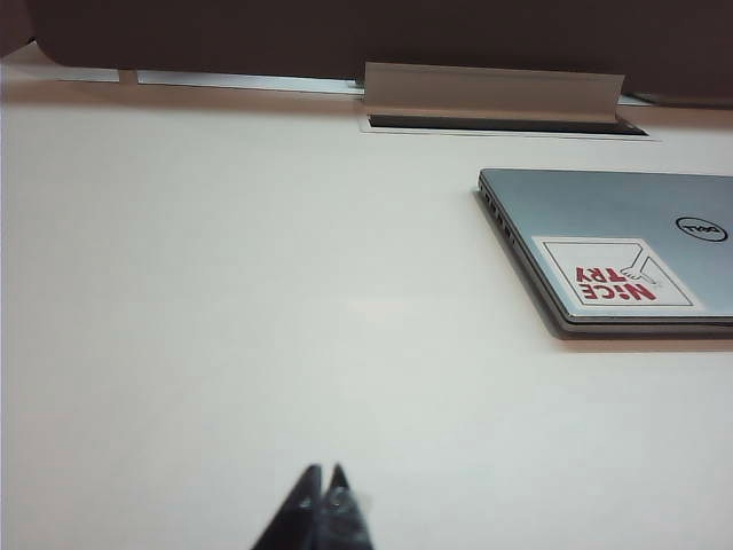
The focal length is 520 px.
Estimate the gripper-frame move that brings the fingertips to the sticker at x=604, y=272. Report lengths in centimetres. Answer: It's 16.6 centimetres right, 9.5 centimetres down and 25.8 centimetres forward in the gripper's frame.
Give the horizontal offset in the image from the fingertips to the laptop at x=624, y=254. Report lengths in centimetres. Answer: Maybe 19.0 centimetres right.
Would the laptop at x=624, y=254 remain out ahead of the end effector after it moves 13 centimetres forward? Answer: yes
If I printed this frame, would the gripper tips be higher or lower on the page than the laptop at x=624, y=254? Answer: The gripper tips are lower in the frame.
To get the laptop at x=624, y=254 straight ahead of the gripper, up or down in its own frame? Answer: In the gripper's own frame, the vertical direction toward the laptop at x=624, y=254 is down.
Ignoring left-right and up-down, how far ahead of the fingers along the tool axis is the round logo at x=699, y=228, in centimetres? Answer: It's 33.4 centimetres.
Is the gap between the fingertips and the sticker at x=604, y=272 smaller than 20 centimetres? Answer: no
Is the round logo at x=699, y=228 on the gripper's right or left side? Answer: I'd say right.
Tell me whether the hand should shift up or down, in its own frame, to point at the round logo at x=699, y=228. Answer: It's down.
